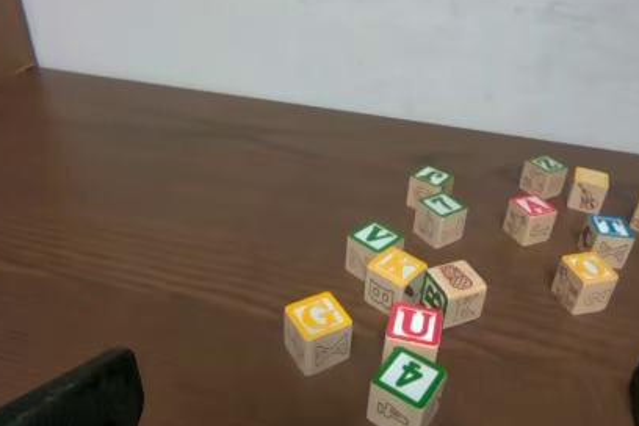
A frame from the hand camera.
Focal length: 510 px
### Measure the width of the block at <318, 321> from the image.
a. 2 centimeters
b. 4 centimeters
b

### Who is nearer to the camera, the yellow-topped cube at <589, 188> or the block at <318, 321>?
a. the yellow-topped cube
b. the block
b

### Estimate the distance that separates the block at <318, 321> and the yellow-topped cube at <589, 188>.
a. 45 centimeters
b. 30 centimeters
b

